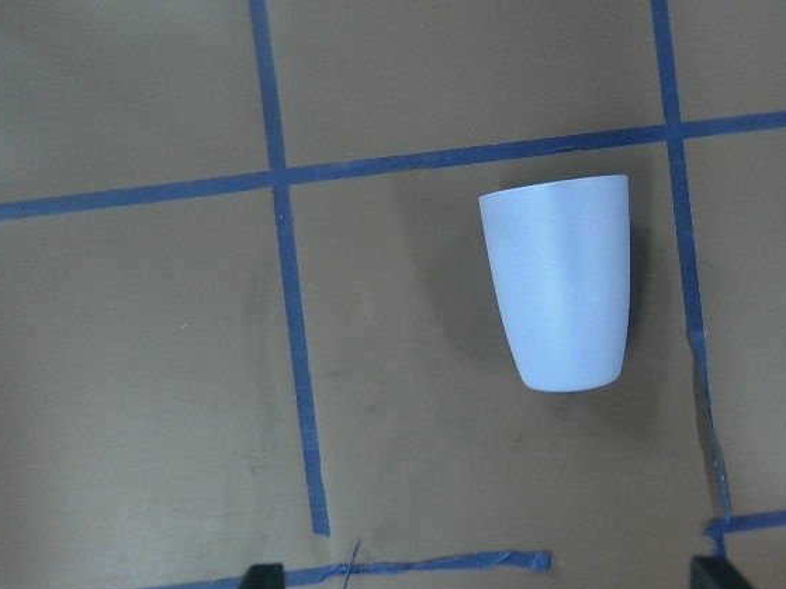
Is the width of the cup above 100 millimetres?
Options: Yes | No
No
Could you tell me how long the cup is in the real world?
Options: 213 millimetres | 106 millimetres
106 millimetres
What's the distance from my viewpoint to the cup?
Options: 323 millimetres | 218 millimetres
323 millimetres
